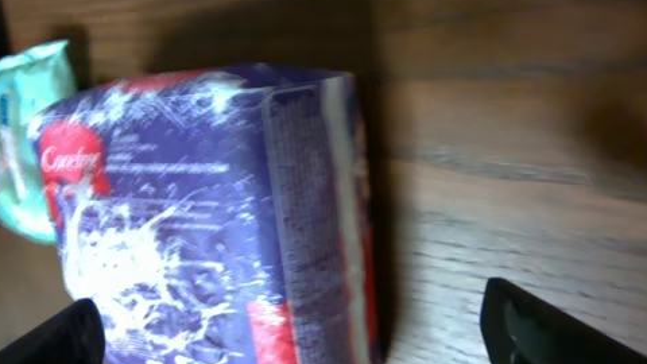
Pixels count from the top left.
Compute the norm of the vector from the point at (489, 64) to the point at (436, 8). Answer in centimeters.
Roughly 2.4 centimetres in a straight line.
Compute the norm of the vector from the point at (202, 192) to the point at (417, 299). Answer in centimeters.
Roughly 8.8 centimetres in a straight line.
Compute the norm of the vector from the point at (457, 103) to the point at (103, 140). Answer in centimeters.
Roughly 11.5 centimetres in a straight line.
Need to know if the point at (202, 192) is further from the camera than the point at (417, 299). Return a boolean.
false
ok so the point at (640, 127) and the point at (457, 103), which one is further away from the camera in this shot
Farther: the point at (457, 103)
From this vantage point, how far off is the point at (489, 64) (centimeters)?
The point at (489, 64) sits about 13.2 centimetres away.
